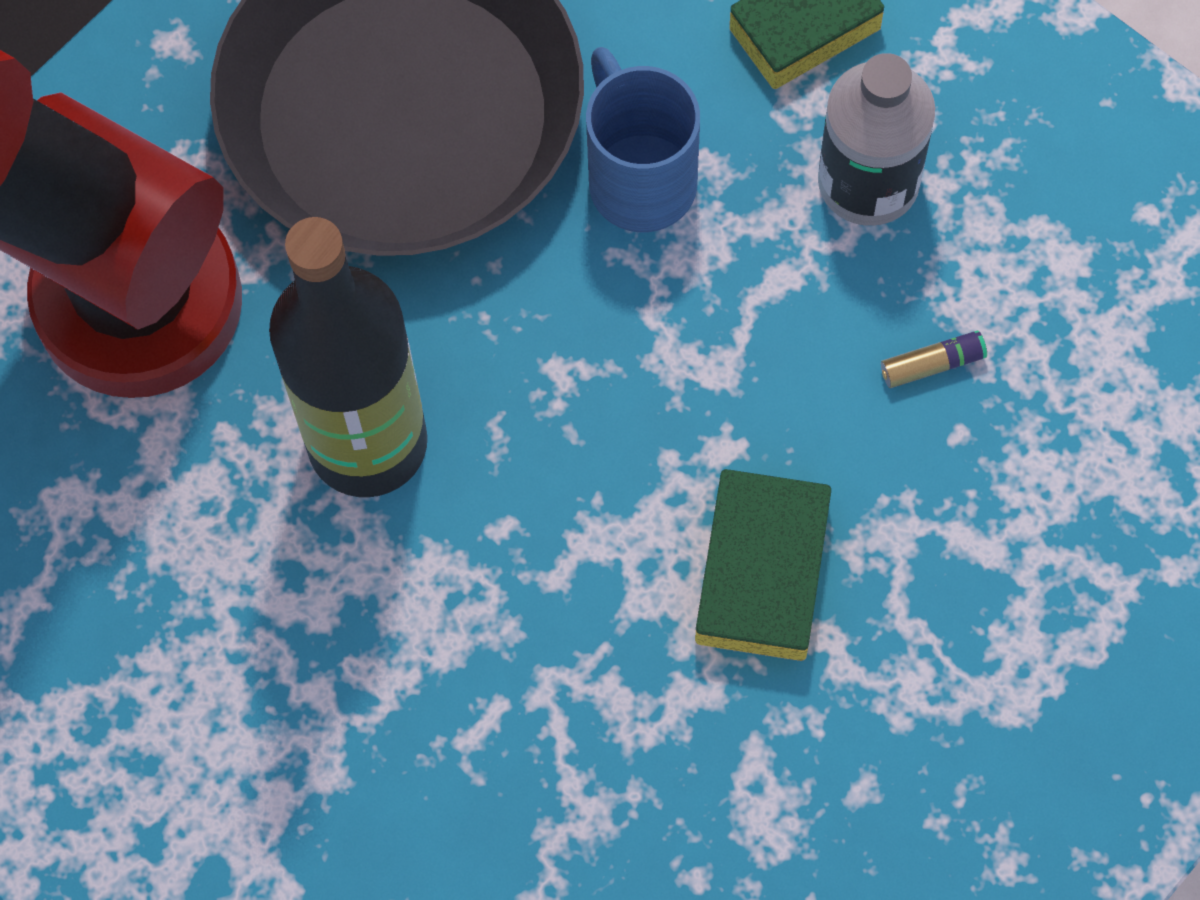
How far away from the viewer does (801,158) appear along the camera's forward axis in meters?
1.809

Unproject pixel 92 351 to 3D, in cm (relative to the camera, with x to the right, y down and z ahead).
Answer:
(-31.6, -6.1, 173.3)

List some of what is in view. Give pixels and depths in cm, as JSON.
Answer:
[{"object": "sponge", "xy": [800, 32], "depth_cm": 180.7}]

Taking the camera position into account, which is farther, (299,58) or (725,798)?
(299,58)

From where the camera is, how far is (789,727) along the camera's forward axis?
5.512 ft

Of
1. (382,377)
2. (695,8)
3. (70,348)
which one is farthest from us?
(695,8)

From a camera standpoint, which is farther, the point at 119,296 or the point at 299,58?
the point at 299,58

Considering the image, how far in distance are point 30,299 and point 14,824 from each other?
1.078 feet

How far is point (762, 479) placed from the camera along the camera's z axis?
1.703 metres

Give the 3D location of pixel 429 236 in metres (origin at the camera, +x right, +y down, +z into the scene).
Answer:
(-0.110, -0.137, 1.790)

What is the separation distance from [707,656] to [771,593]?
0.189ft

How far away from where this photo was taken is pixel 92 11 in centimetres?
222.9

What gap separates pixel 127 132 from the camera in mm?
1638

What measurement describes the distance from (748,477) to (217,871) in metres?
0.398

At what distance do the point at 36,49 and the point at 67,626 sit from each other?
0.659 m

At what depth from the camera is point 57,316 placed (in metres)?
1.741

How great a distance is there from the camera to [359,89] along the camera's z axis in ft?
5.993

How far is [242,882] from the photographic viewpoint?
1.653 meters
